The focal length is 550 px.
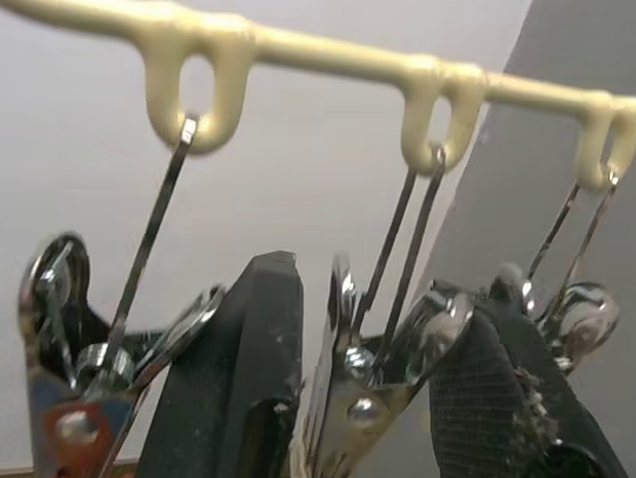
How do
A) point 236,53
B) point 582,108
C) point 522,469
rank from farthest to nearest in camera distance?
point 582,108 → point 236,53 → point 522,469

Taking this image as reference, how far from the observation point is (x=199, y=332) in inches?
2.97

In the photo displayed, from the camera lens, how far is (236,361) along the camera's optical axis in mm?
69

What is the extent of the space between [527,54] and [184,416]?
35.85 inches

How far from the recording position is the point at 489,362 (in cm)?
7.4

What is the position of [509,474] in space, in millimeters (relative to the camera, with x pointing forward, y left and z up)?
(65, -23, -29)

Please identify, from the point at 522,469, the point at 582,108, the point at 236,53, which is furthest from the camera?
the point at 582,108

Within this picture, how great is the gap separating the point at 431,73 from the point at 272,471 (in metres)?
0.083

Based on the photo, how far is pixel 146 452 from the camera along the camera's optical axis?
62 millimetres

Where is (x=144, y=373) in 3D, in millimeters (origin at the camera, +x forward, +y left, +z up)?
(79, 25, -20)

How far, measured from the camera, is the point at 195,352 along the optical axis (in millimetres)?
72

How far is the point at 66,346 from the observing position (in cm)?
8.2

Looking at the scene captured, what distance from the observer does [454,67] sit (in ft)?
0.402

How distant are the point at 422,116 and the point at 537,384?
0.070 m

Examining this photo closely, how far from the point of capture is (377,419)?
8.9 cm

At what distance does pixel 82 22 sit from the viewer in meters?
0.084

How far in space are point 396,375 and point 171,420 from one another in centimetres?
3.7

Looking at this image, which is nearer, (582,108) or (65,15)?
(65,15)

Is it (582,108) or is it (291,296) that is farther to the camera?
(582,108)

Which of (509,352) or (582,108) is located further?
(582,108)

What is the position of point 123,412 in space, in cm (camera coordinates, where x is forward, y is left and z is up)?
(8.0, 2.9, -2.6)

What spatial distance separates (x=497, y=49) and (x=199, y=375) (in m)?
0.931

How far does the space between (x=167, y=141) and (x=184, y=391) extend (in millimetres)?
52
